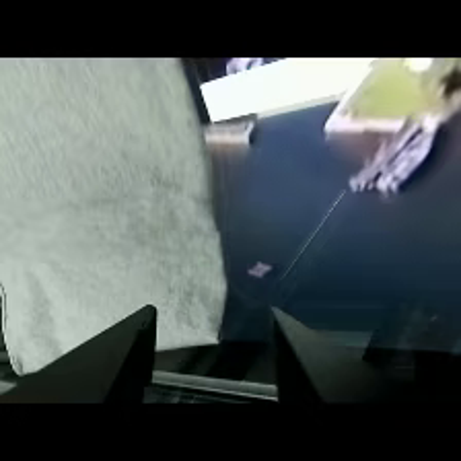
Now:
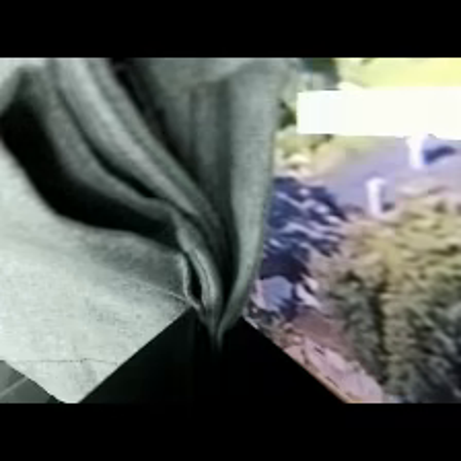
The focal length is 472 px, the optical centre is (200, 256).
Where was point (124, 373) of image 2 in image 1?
on the gripper
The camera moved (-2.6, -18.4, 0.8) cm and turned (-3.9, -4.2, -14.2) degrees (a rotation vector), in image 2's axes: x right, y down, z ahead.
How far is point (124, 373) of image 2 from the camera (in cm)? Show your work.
Match in image 1: it moves with the camera, so can't triangulate
Depth by eye ~ 11.0 cm
